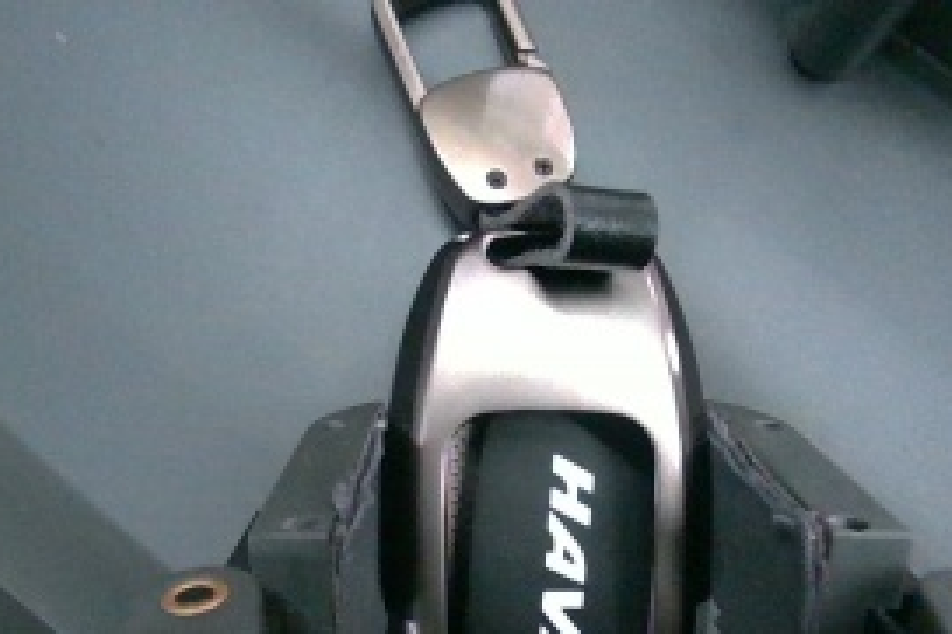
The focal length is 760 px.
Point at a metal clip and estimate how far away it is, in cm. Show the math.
Pixel: (491, 113)
Edges: (419, 113), (543, 65)
Span in pixels = sqrt((543 - 419)**2 + (113 - 65)**2) = 133 px
Actual span ~ 2.1 cm
Depth = focal length * actual span / span in pixels = 760 * 2.1 / 133 = 12.0 cm
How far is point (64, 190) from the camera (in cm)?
11.8
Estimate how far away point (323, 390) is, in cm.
11.5
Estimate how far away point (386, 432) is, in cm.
9.2
